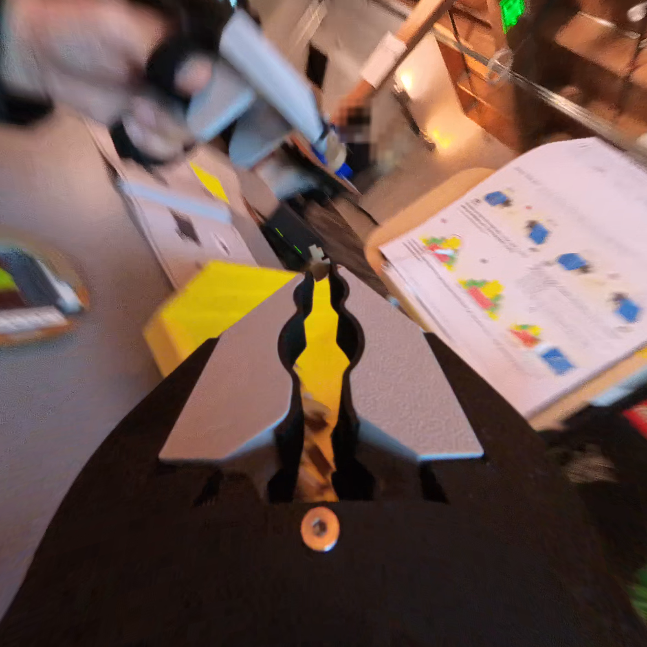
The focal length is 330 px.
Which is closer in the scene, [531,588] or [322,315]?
[531,588]

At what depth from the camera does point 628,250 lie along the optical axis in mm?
388

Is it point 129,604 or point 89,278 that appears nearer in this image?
point 129,604

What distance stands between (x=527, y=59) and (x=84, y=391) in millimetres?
5655

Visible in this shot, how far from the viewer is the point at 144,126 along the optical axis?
0.640 ft

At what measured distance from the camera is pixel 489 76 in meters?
4.047

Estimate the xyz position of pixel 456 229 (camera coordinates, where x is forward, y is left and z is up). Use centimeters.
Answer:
(46.4, -19.4, 13.7)

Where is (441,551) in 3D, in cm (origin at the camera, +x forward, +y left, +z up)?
(5.0, -1.7, -3.3)

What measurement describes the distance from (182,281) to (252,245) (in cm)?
20.8

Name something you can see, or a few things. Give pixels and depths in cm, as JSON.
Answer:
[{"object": "board", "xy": [548, 269], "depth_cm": 41.0}, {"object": "grey table", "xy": [40, 417], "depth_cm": 19.4}]

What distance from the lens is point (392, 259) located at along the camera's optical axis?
0.473 meters

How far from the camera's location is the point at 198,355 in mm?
90

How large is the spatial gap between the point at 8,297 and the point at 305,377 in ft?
0.892

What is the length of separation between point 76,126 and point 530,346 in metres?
0.644

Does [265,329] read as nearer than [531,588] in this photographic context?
No

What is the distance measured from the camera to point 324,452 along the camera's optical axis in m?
0.339

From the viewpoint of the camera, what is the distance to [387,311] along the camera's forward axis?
10.5 centimetres

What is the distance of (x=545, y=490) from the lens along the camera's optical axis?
0.061 m
